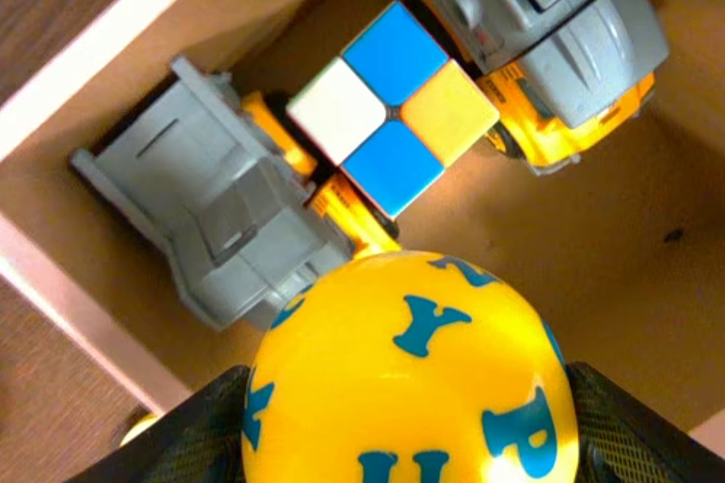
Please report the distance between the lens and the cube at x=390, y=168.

15.9cm

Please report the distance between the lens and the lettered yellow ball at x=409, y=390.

7.3cm

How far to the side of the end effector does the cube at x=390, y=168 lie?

0.7cm left

